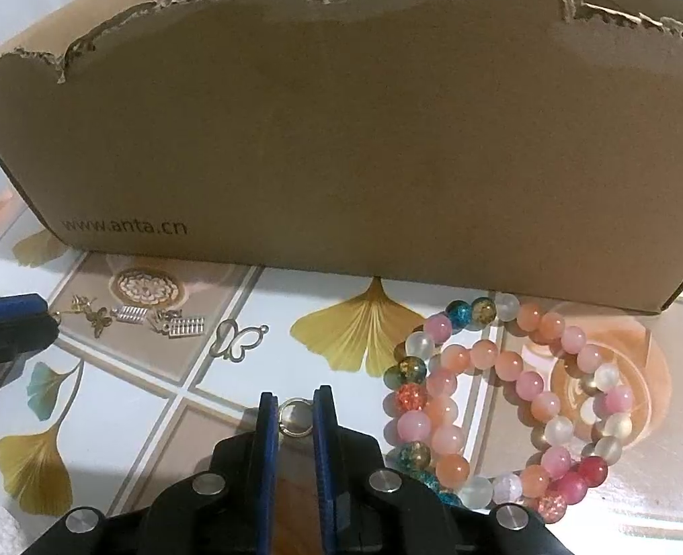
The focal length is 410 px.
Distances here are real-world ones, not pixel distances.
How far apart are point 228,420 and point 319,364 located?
36mm

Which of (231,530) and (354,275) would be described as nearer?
(231,530)

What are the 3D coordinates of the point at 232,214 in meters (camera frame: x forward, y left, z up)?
(0.143, 0.038, 0.023)

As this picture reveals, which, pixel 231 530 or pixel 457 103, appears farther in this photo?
pixel 457 103

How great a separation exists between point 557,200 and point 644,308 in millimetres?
72

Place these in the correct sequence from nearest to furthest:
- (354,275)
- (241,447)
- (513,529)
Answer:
(513,529) < (241,447) < (354,275)

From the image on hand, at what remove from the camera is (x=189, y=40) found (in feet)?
0.287

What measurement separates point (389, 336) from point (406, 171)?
0.058 m

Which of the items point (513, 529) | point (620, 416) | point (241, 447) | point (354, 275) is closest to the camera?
point (513, 529)

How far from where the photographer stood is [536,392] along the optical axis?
0.120m

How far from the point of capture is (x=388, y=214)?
0.129 metres

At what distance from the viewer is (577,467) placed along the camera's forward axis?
0.331 feet

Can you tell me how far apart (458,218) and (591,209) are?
4.3 centimetres

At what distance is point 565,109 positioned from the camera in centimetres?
8.6

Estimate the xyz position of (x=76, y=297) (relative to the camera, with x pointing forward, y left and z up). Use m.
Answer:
(0.166, 0.123, -0.008)

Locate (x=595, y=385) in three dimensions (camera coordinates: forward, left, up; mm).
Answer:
(121, -90, -35)

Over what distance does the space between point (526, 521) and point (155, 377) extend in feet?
0.421

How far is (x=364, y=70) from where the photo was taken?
0.090 meters

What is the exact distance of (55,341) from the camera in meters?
0.151

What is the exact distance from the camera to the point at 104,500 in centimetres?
10.7

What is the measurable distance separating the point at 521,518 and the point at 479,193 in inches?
3.36

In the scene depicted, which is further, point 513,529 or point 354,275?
point 354,275

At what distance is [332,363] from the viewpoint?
0.137 metres
